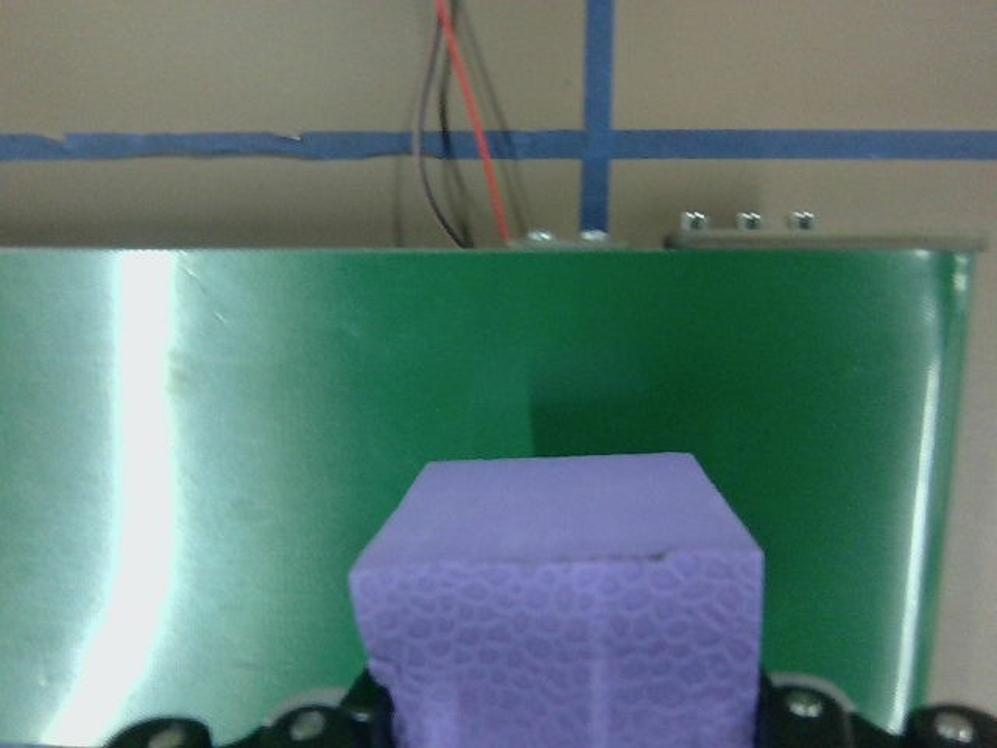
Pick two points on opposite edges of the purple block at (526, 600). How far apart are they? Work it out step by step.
Real size ≈ 6.6 cm
Edge pixels: (354, 600), (760, 600)
Size in the image = 760 - 354 = 406 px
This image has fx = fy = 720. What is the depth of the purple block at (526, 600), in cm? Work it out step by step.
Distance = focal length × real size / size in the image = 720 × 6.6 / 406 = 11.7 cm
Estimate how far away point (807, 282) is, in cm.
18.6
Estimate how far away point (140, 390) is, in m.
0.205
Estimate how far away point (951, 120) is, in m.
0.240
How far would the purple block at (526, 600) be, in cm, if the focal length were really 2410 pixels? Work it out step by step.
Distance = focal length × real size / size in the image = 2410 × 6.6 / 406 = 39.2 cm
